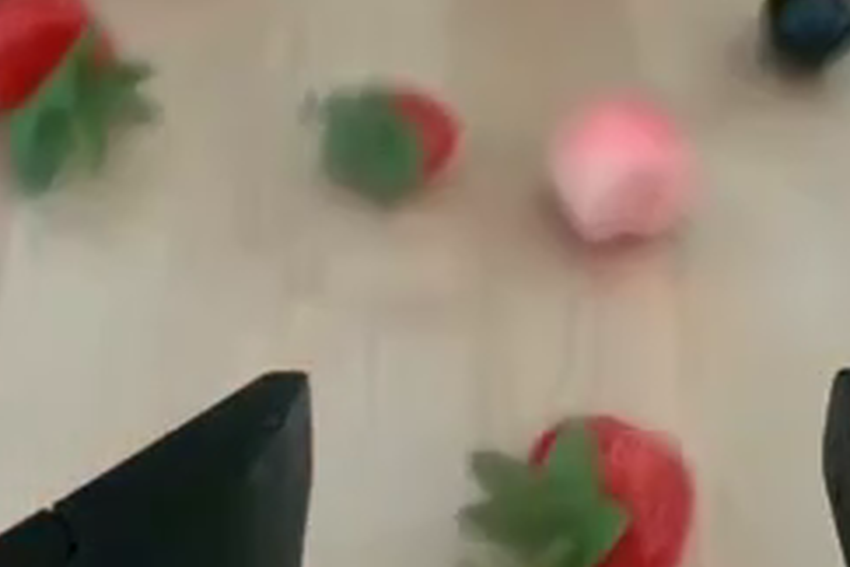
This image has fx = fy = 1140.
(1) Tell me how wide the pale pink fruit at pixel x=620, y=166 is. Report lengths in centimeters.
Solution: 2.9
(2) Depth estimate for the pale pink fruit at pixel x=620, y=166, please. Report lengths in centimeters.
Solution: 22.8
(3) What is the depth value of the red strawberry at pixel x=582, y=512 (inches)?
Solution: 7.2
